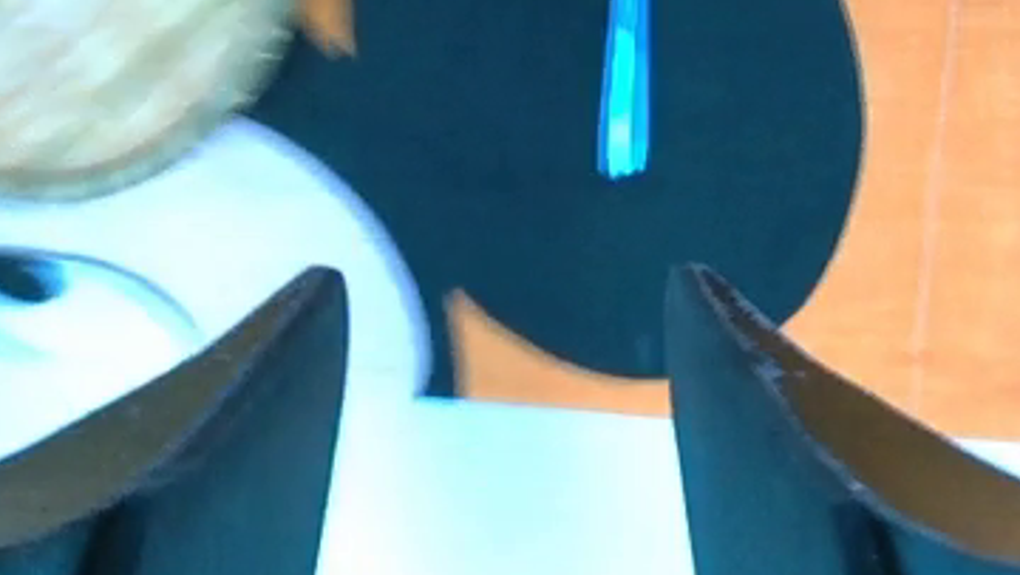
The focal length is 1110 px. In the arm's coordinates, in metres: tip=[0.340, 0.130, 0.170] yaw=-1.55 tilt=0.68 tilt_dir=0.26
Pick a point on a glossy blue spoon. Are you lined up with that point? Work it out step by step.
Glossy blue spoon: at (624, 126)
Going straight down, the gripper lands at: (619, 91)
Gap right in the picture ≈ 0.002 m
Gap up in the picture ≈ -0.009 m
Picture right, in the arm's axes = (cos(yaw), sin(yaw)) = (cos(-1.55), sin(-1.55)) = (0.021, -1.000)
Picture up, in the arm's axes = (-sin(yaw), cos(yaw)) = (1.000, 0.021)
Move = gap right × picture right + gap up × picture up = 0.002 × (0.021, -1.000) + (-0.009) × (1.000, 0.021) = (-0.009, -0.002) m
Goal = tip + move = (0.340, 0.130) + (-0.009, -0.002) = (0.331, 0.128) m
Length of the move = √((-0.009)² + (-0.002)²) = 0.009 m
Lined up (within 0.02 m)? 0.009 < 0.02, so yes
